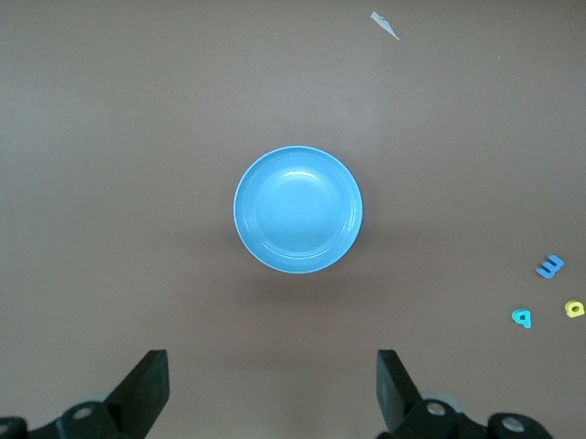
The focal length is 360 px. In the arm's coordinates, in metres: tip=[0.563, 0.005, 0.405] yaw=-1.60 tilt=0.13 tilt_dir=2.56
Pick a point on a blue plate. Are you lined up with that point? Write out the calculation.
Blue plate: at (298, 201)
Spot straight below the gripper: (307, 211)
Error right in the picture ≈ -0.014 m
Error up in the picture ≈ 0.016 m
Picture right, in the arm's axes = (cos(yaw), sin(yaw)) = (cos(-1.60), sin(-1.60)) = (-0.029, -1.000)
Picture up, in the arm's axes = (-sin(yaw), cos(yaw)) = (1.000, -0.029)
Move = error right · picture right + error up · picture up = -0.014 · (-0.029, -1.000) + 0.016 · (1.000, -0.029) = (0.016, 0.014) m
Goal = tip + move = (0.563, 0.005) + (0.016, 0.014) = (0.579, 0.019) m
Length of the move = √(0.016² + 0.014²) = 0.021 m
Lined up (within 0.02 m)? 0.021 ≥ 0.02, so no
